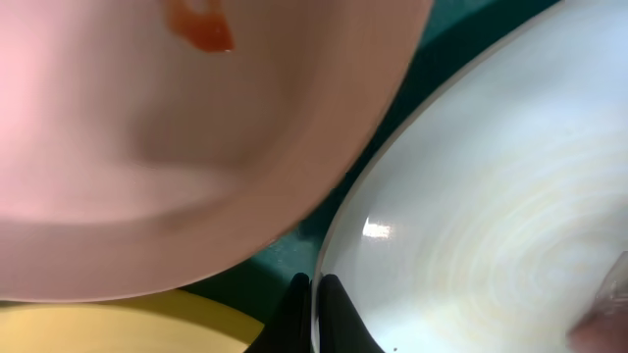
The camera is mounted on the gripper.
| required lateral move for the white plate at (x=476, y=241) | Right. |
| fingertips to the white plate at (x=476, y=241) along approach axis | 1.5 centimeters. |
